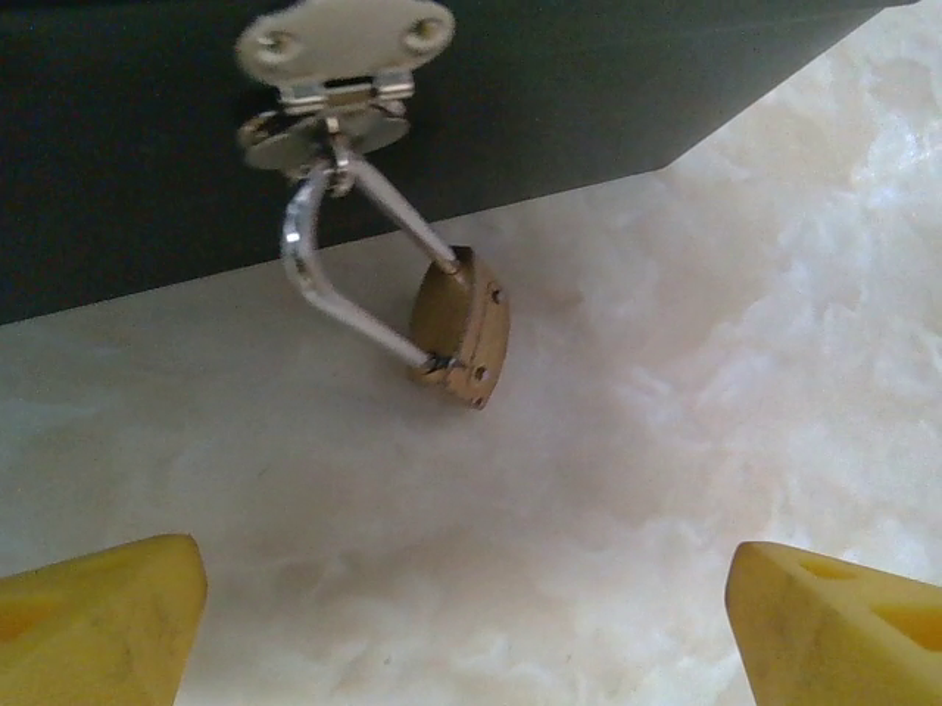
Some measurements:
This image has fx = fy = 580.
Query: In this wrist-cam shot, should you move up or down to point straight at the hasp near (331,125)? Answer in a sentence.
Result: To aim directly at the hasp near (331,125), the end effector must shift, in its own camera frame, up.
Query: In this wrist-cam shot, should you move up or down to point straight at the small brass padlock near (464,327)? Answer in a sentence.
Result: To aim directly at the small brass padlock near (464,327), the end effector must shift, in its own camera frame, up.
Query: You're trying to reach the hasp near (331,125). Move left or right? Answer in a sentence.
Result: To center on the hasp near (331,125), the arm must translate left.
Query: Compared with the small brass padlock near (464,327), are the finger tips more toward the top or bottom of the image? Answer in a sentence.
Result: The finger tips are closer to the bottom edge than the small brass padlock near (464,327).
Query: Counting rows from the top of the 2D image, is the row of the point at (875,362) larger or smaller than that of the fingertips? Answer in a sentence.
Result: The row number is smaller for the point at (875,362).
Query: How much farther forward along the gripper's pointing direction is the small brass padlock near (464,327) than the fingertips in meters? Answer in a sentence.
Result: For the fingertips to be even with the small brass padlock near (464,327), the arm must advance 0.04 m.
